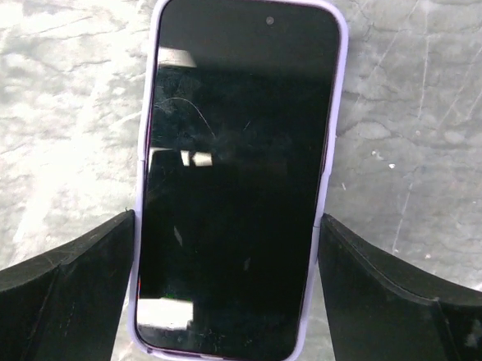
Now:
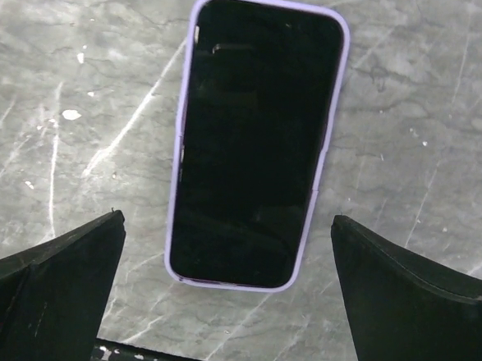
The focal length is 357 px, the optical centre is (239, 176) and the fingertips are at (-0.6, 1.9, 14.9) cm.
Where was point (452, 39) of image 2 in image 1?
[408, 45]
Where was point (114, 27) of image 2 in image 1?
[16, 80]
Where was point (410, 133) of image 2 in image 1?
[373, 156]
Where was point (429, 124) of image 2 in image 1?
[394, 144]
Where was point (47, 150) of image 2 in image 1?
out of view
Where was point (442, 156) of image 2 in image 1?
[415, 177]
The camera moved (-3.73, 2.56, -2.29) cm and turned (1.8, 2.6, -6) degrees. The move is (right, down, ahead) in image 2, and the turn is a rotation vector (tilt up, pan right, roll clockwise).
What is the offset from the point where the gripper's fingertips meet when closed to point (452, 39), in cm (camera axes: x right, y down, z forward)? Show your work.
Match in image 1: (408, 45)
Lens distortion: small
Without the rotation = (408, 45) rotated by (-1.8, -2.6, 6) degrees = (399, 77)
Disparity in x = 399 − 452 = -53 px
Pixels from centre = 399 − 239 = 160 px
Depth = (focal length × move right − pixels from centre × move ahead) / disparity = (357 × (-3.73) − 160 × (-2.29)) / (-53) = (-1331.61 − (-366.4)) / (-53) = -965.21 / (-53) = 18.2 cm
Right of the camera ≈ 11.0 cm
Down from the camera ≈ -7.1 cm
From the fingertips = (right, down, depth) − fingertips = (11.0, -7.1, 18.2) − (-0.6, 1.9, 14.9) = (11.6, -9.0, 3.3) cm
Would closing now pinch that exact spot? no
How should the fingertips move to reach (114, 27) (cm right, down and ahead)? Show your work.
Match in image 1: (16, 80)
Lens distortion: small
Without the rotation = (16, 80) rotated by (-1.8, -2.6, 6) degrees = (6, 65)
Disparity in x = 6 − 114 = -108 px
Pixels from centre = 6 − 239 = -233 px
Depth = (focal length × move right − pixels from centre × move ahead) / disparity = (357 × (-3.73) − (-233) × (-2.29)) / (-108) = (-1331.61 − 533.57) / (-108) = -1865.18 / (-108) = 17.3 cm
Right of the camera = (x − centre x) × depth / focal length = (114 − 239) × 17.3 / 357 = -6.1 cm
Down from the camera = (y − centre y) × depth / focal length = (27 − 176) × 17.3 / 357 = -7.2 cm
From the fingertips = (right, down, depth) − fingertips = (-6.1, -7.2, 17.3) − (-0.6, 1.9, 14.9) = (-5.5, -9.1, 2.4) cm
Would closing now pinch that exact spot? no
